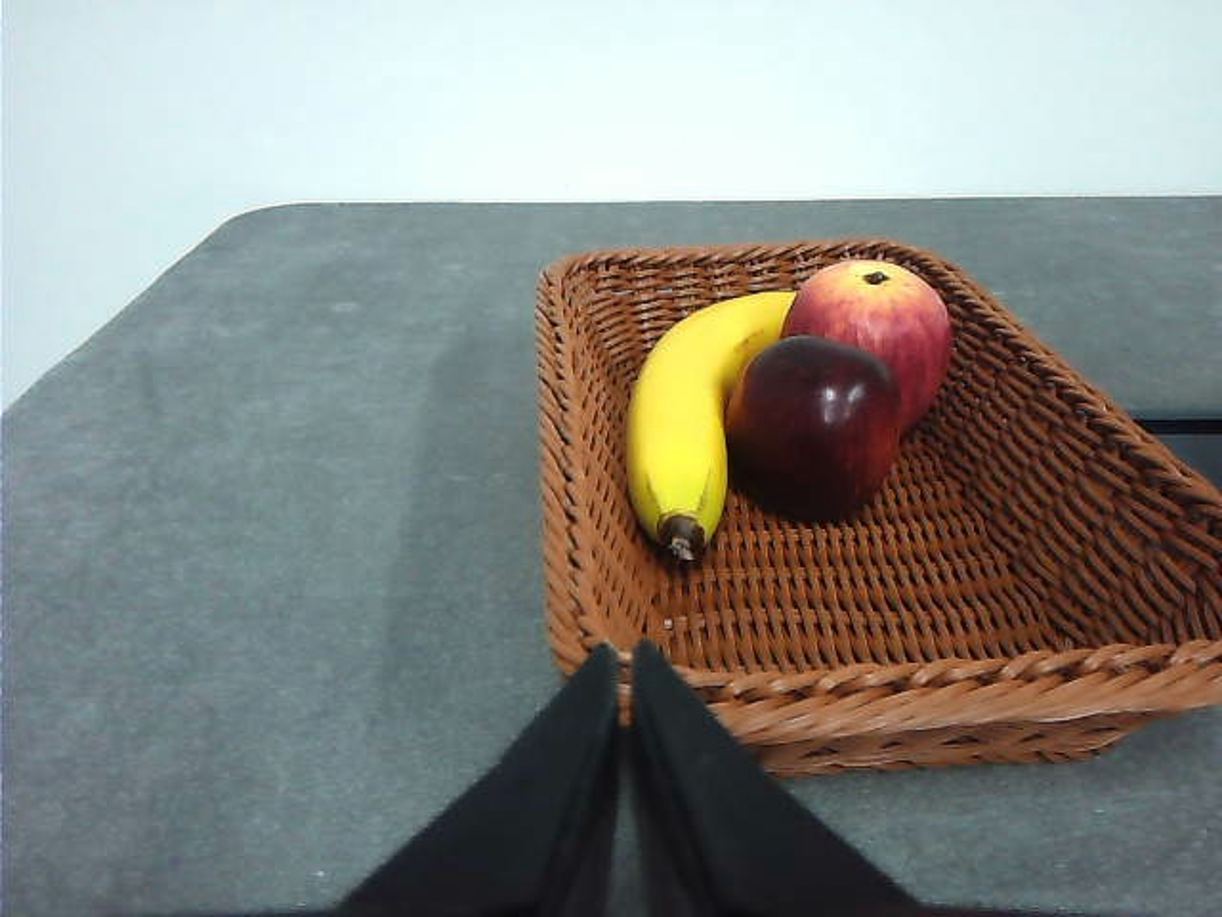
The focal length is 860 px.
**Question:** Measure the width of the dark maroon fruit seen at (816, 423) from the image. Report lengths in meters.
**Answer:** About 0.061 m across.

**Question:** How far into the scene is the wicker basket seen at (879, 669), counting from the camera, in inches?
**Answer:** Close to 7.6 in.

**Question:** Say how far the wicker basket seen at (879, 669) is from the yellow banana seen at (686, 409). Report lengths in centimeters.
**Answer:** Approximately 14.3 cm.

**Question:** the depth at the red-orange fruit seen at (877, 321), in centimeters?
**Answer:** About 33.4 cm from the camera.

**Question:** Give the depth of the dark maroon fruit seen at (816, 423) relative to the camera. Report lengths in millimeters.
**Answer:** Around 298 mm.

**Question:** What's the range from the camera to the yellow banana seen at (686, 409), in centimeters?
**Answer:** It's about 31.7 cm away.

